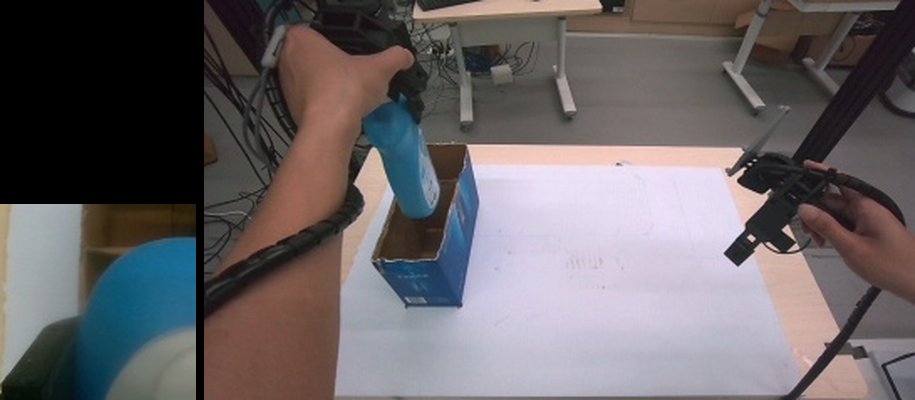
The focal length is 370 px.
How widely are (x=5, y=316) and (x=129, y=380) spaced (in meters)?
0.436

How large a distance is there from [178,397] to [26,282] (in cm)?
43.2

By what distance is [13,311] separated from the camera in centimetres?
48.0

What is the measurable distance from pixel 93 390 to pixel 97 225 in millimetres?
265

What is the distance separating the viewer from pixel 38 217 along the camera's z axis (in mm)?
476

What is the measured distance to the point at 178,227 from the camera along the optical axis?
1.372ft

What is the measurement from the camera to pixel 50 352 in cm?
8.6

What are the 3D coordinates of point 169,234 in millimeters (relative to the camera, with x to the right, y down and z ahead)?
(82, -77, 420)

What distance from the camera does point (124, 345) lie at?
0.077 meters

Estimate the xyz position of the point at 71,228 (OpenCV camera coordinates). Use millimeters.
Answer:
(-30, -88, 465)

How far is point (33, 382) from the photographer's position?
72 mm

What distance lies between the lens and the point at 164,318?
0.076m

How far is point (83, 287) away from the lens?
28.2 centimetres

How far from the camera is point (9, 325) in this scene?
1.578ft

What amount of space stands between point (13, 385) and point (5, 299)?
0.424 meters

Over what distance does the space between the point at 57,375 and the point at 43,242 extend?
0.409 m

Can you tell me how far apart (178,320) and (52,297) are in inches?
15.72

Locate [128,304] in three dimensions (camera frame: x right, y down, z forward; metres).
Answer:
(0.007, 0.001, 0.083)
